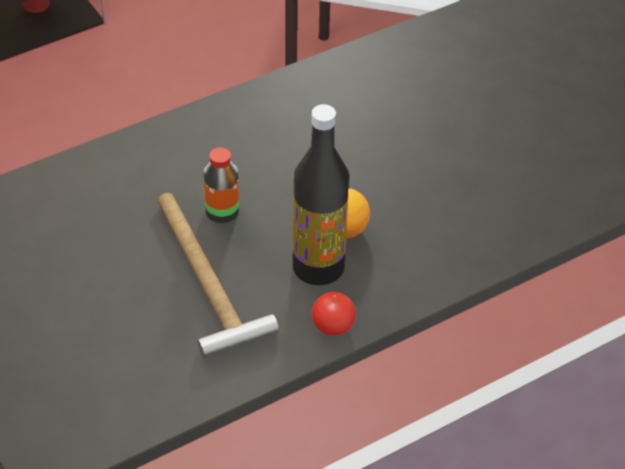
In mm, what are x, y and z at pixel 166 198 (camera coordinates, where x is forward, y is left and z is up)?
(2090, 218, 53)

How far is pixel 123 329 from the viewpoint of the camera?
1.952 metres

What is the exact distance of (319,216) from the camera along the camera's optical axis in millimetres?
1907

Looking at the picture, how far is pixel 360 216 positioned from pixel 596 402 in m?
0.489

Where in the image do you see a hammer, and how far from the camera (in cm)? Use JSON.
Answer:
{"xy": [213, 290], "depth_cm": 197.1}

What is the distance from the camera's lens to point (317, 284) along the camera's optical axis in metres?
2.012

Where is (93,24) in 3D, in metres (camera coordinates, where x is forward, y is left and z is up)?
(3.631, 0.569, 0.544)

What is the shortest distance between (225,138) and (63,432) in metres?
0.593

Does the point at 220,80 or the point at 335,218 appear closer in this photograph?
the point at 335,218

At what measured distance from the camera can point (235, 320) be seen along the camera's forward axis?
1934 millimetres

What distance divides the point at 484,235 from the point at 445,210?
75mm

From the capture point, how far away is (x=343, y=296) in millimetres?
1933

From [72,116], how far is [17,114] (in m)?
0.136

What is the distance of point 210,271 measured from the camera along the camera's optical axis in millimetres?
1996

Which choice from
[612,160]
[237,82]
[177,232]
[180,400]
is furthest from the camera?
[237,82]

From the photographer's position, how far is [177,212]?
207.1cm

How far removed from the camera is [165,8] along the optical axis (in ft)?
12.136

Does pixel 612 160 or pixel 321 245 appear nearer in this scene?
pixel 321 245
